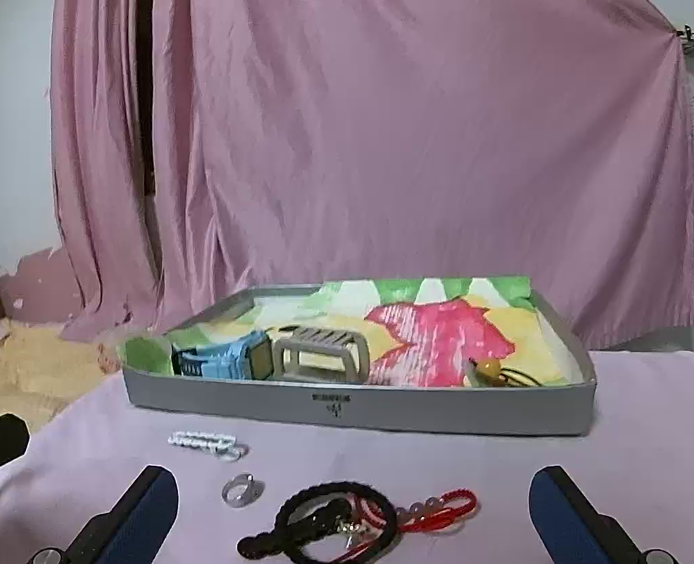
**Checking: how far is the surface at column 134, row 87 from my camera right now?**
124.1 centimetres.

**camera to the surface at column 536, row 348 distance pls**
34.1 centimetres.

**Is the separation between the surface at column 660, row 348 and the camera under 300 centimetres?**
Yes.

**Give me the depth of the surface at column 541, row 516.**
8.3 centimetres.

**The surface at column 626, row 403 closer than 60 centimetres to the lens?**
Yes.

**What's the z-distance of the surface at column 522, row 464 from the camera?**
19.9 centimetres.

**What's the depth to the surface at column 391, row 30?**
98.1 centimetres.

